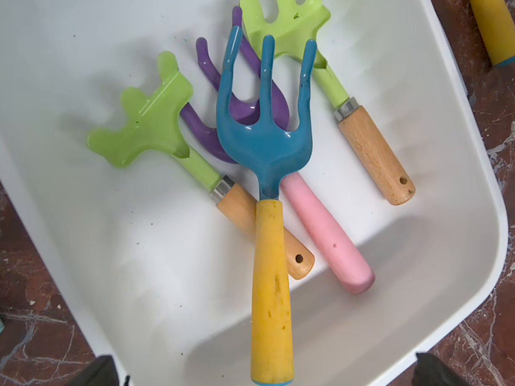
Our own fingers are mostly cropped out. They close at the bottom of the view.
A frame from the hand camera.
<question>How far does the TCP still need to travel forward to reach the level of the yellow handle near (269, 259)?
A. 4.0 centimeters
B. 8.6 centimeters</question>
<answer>B</answer>
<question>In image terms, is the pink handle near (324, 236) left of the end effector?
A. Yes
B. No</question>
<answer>B</answer>
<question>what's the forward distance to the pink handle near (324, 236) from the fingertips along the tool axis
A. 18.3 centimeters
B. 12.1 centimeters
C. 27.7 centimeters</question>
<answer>B</answer>
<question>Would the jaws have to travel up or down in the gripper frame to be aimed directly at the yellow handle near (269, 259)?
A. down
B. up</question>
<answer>A</answer>
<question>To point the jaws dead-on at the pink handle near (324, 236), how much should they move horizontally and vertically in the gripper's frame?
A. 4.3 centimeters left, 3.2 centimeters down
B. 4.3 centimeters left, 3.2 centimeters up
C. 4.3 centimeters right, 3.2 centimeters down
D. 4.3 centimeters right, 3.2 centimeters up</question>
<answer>C</answer>
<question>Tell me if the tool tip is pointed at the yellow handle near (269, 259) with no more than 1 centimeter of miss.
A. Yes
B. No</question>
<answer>B</answer>
